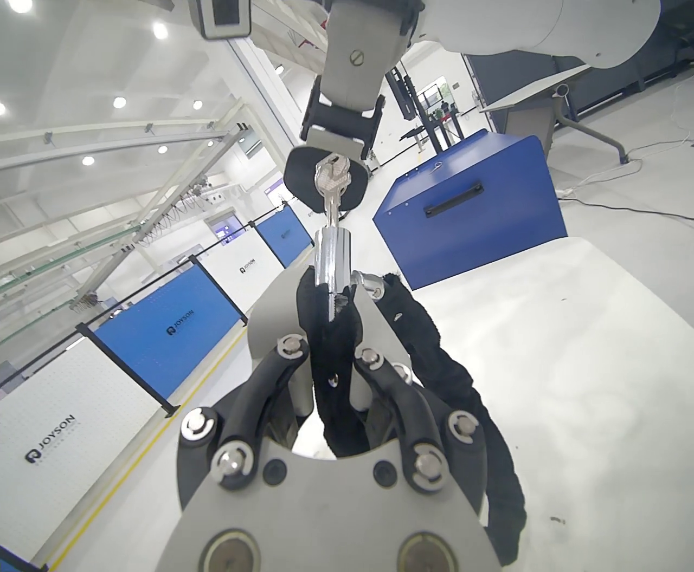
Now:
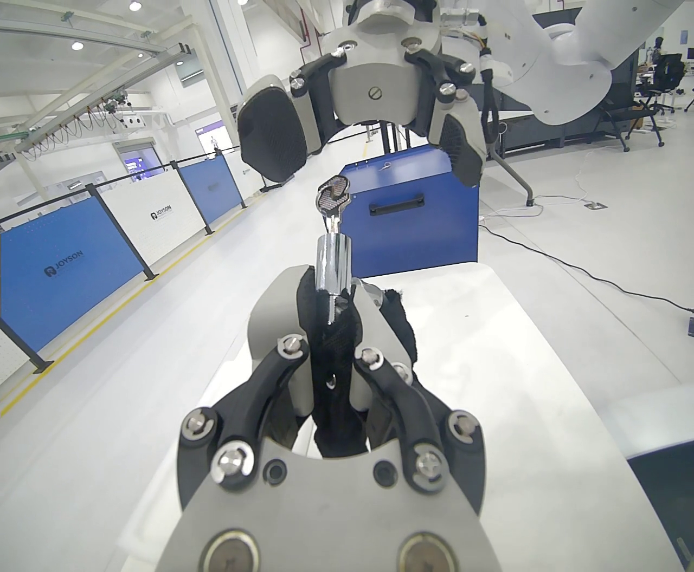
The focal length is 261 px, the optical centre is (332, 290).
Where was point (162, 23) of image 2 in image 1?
[220, 112]
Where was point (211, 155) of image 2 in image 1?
[280, 207]
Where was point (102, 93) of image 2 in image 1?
[188, 182]
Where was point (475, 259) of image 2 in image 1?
[564, 234]
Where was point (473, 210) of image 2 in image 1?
[546, 182]
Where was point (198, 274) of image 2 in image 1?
hidden
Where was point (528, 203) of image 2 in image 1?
[622, 161]
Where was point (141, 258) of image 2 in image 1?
[237, 307]
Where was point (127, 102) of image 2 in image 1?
[208, 183]
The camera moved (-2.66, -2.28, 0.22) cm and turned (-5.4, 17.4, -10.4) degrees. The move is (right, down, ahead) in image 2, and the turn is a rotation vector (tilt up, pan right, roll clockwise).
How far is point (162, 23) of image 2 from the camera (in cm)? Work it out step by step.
In image 1: (220, 112)
Lens distortion: too large to triangulate
Depth ≈ 395.2 cm
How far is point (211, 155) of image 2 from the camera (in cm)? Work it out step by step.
In image 1: (280, 207)
Lens distortion: small
Corrected for the turn = (280, 207) rotated by (5.4, -17.4, 10.4) degrees = (207, 151)
Shift in x = 207 - 211 = -4 px, too small to triangulate
Depth ≈ 475.0 cm
